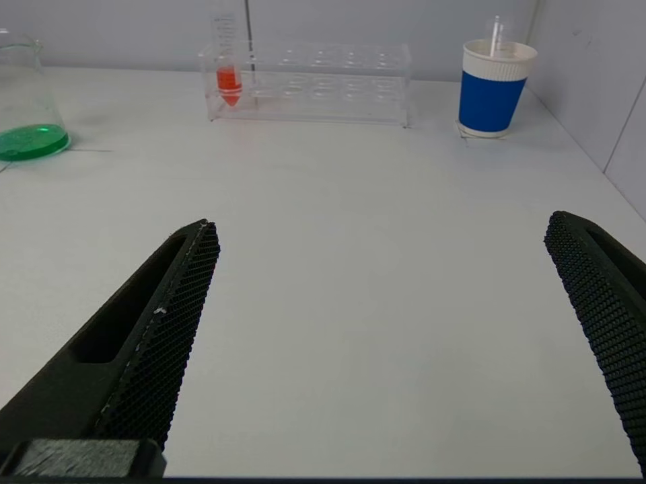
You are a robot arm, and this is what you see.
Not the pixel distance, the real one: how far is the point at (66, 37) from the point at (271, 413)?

~0.689 m

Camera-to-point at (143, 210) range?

I'd say 0.381 m.

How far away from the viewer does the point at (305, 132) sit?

0.501 m, roughly.

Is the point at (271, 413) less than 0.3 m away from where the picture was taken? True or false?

True

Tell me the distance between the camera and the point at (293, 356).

That's 0.259 m.

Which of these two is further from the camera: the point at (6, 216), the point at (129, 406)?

I think the point at (6, 216).

